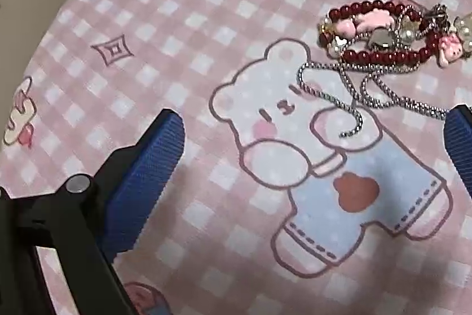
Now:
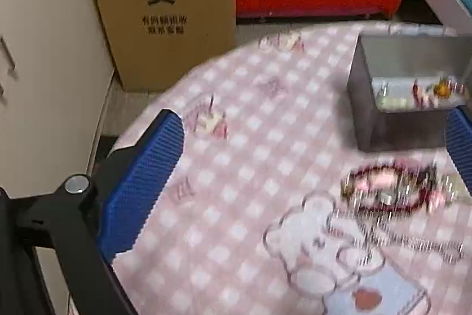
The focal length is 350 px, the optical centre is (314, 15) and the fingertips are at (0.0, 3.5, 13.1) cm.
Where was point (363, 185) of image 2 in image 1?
[348, 27]
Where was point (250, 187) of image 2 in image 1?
[199, 35]
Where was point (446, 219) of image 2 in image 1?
[465, 76]
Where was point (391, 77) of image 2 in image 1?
out of view
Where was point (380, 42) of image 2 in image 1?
out of view
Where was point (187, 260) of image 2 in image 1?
[112, 137]
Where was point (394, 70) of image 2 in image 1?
out of view
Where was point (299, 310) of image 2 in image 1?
[255, 207]
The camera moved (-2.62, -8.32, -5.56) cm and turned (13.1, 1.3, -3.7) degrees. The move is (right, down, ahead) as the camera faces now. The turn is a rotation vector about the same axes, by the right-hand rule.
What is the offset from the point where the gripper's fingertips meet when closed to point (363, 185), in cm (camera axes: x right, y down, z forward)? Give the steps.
Match in image 1: (348, 27)
Lens distortion: too large to triangulate
Estimated depth ≈ 26.3 cm
Right of the camera ≈ 4.0 cm
Down from the camera ≈ 14.1 cm
Offset = (right, down, depth) − fingertips = (4.0, 14.1, 26.3) − (0.0, 3.5, 13.1) = (4.0, 10.6, 13.2) cm
Is that point where the fingertips would close? no
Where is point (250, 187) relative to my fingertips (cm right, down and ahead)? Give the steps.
Match in image 1: (199, 35)
Lens distortion: too large to triangulate
Estimated depth ≈ 25.2 cm
Right of the camera ≈ -5.1 cm
Down from the camera ≈ 13.7 cm
Offset = (right, down, depth) − fingertips = (-5.1, 13.7, 25.2) − (0.0, 3.5, 13.1) = (-5.1, 10.2, 12.1) cm
Is that point where the fingertips would close? no
